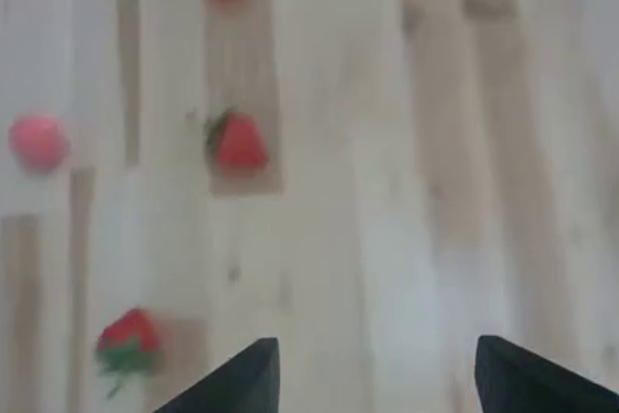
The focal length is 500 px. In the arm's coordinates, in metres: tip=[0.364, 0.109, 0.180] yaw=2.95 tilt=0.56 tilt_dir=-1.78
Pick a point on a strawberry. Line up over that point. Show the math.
Strawberry: pixel (234, 143)
Going straight down, the gripper lands at: (345, 365)
Offset right in the picture ≈ -0.067 m
Offset up in the picture ≈ 0.129 m
Picture right, in the arm's axes = (cos(yaw), sin(yaw)) = (cos(2.95), sin(2.95)) = (-0.982, 0.190)
Picture up, in the arm's axes = (-sin(yaw), cos(yaw)) = (-0.190, -0.982)
Move = offset right * picture right + offset up * picture up = -0.067 * (-0.982, 0.190) + 0.129 * (-0.190, -0.982) = (0.041, -0.139) m
New position = tip + move = (0.364, 0.109) + (0.041, -0.139) = (0.405, -0.030) m
Distance to move = sqrt(0.041^2 + (-0.139)^2) = 0.145 m
Lined up before the move (within 0.02 m)? 0.145 >= 0.02, so no
